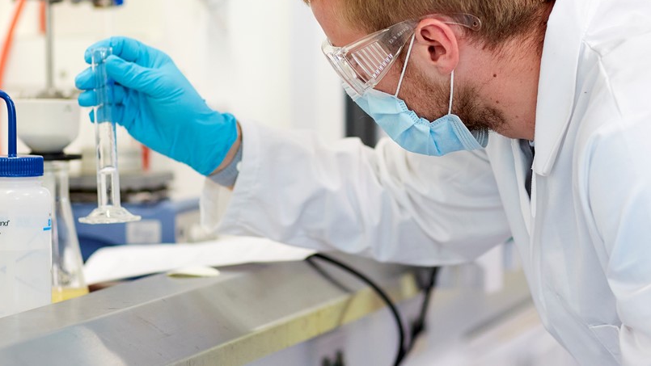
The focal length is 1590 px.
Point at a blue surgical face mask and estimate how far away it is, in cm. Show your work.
Location: (416, 124)
Opposite edges: (348, 89), (481, 148)
Size in pixels = √((481 - 348)² + (148 - 89)²) = 145 px
Actual size ≈ 12.5 cm
Depth = focal length × actual size / size in pixels = 1590 × 12.5 / 145 = 137.1 cm
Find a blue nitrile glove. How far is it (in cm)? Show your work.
Location: (160, 104)
Opposite edges: (89, 48), (224, 157)
Size in pixels = √((224 - 89)² + (157 - 48)²) = 174 px
Actual size ≈ 15.2 cm
Depth = focal length × actual size / size in pixels = 1590 × 15.2 / 174 = 138.9 cm
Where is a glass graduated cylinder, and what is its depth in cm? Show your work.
Location: (106, 148)
Opposite edges: (99, 47), (110, 221)
Size in pixels = √((110 - 99)² + (221 - 47)²) = 174 px
Actual size ≈ 14.9 cm
Depth = focal length × actual size / size in pixels = 1590 × 14.9 / 174 = 136.2 cm
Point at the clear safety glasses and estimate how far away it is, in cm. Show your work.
Location: (379, 52)
Opposite edges: (335, 70), (468, 14)
Size in pixels = √((468 - 335)² + (70 - 14)²) = 144 px
Actual size ≈ 12.1 cm
Depth = focal length × actual size / size in pixels = 1590 × 12.1 / 144 = 133.6 cm
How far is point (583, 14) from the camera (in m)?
1.31
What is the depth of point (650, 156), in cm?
115.7
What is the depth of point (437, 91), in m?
1.35
